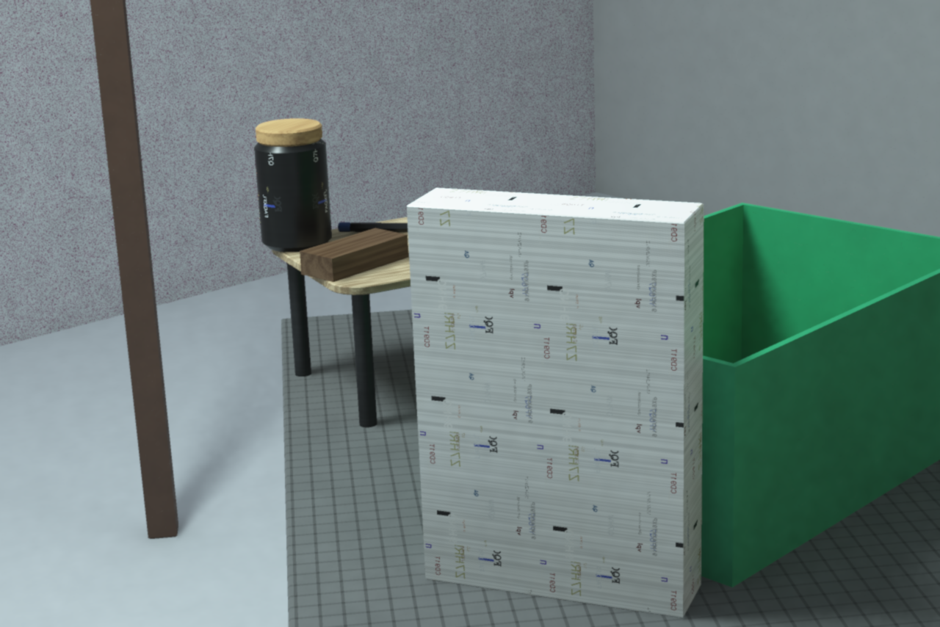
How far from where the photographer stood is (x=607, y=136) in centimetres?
528.7

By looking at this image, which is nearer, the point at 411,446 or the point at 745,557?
the point at 745,557

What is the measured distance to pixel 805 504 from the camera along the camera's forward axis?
1.239 metres

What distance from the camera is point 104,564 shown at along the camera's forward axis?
2911 mm

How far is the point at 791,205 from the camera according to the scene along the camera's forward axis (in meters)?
4.774

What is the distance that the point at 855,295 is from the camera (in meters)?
1.493

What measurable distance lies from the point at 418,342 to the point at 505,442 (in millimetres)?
94

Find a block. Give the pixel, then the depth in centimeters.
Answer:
(354, 255), 148.3 centimeters

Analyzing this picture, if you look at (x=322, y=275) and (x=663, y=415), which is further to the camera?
(x=322, y=275)

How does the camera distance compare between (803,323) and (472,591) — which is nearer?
(472,591)

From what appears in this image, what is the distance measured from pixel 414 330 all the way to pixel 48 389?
279.9 centimetres

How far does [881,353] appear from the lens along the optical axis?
50.37 inches

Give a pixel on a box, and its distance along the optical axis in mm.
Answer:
(560, 394), 1126 mm

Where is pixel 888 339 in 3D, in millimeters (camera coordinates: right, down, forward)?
(328, 20, 1283)

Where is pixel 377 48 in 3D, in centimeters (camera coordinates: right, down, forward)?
(-26.4, -75.8, 467.7)

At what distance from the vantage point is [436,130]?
16.026 ft

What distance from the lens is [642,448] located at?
111.5 centimetres

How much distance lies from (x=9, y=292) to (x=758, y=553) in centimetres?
319.7

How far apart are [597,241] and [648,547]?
0.221 meters
